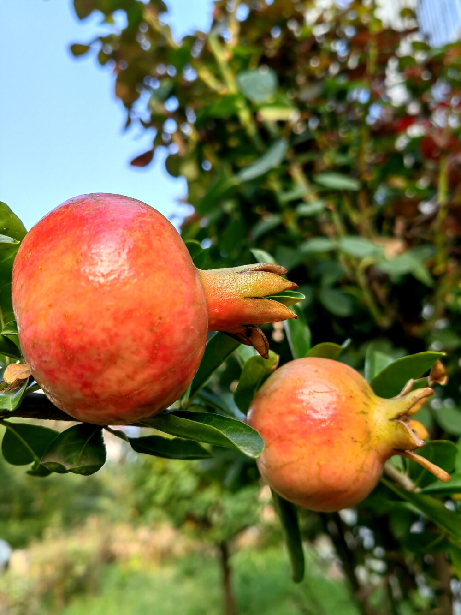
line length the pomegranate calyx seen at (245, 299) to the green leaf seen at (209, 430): 0.044 m
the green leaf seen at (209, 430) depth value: 0.213 m
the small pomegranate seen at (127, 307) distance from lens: 0.195 m
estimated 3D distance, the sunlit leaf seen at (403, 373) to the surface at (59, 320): 0.153 m
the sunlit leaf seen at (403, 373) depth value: 0.282 m
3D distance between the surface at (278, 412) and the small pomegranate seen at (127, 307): 0.083 m
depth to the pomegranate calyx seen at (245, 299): 0.220 m
